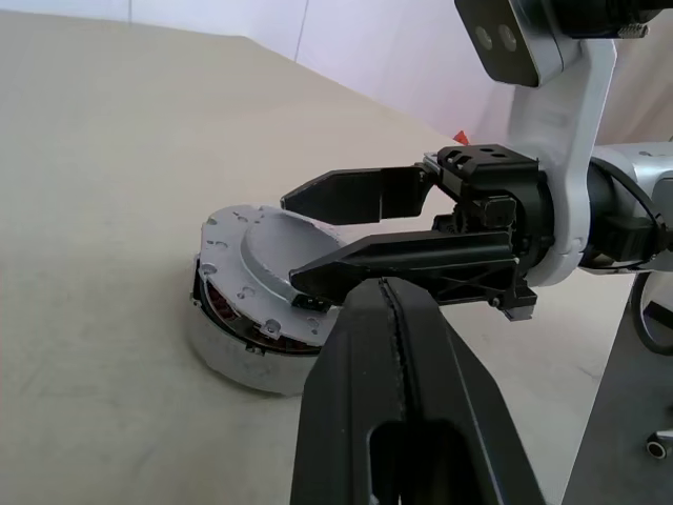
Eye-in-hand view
**So how far away from us is point (374, 182) in this picture? Give it in inches. Tell me briefly.**
The image puts point (374, 182) at a depth of 8 inches.

**Which would the camera see as farther away: point (266, 463) or point (320, 221)? Use a full sentence.**
Checking point (266, 463) against point (320, 221), the farther from the camera turns out to be point (320, 221).

**distance camera point (72, 360)
Give it in inches. Tell me briefly.**
Point (72, 360) has a depth from the camera of 6 inches.

**Depth comparison between point (16, 425) and point (175, 362): which is farther? Use a full sentence.**
Checking point (16, 425) against point (175, 362), the farther from the camera turns out to be point (175, 362).

**Estimate how far from the lens point (572, 113) is. Give it in inches. Tell me briefly.**
Judging by eye, point (572, 113) is 6 inches from the camera.

**What distance is there between point (374, 182) and point (175, 362)? Give it in inches. Tell me briefly.**
Straight-line distance, point (374, 182) to point (175, 362): 5 inches.

